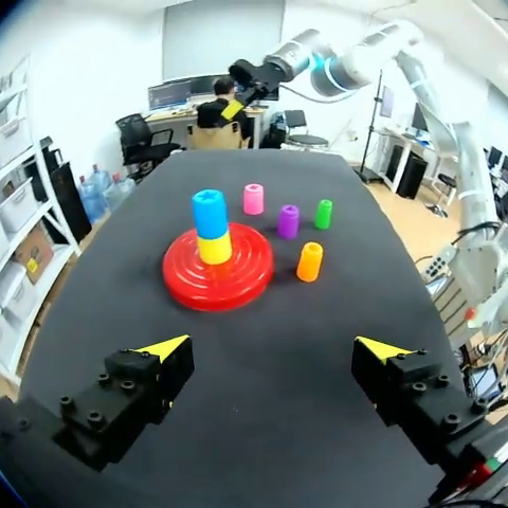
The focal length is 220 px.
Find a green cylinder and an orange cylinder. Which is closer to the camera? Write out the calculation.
Green cylinder: pixel (323, 216), depth ≈ 41.4 cm
Orange cylinder: pixel (311, 251), depth ≈ 30.1 cm
Depths: 30.1 < 41.4
Answer: orange cylinder
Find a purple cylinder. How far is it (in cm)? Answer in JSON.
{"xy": [288, 219], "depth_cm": 37.9}
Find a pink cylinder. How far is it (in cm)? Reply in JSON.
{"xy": [253, 195], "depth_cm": 43.2}
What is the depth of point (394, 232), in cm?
45.0
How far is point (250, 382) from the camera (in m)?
0.217
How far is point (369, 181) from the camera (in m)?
2.493
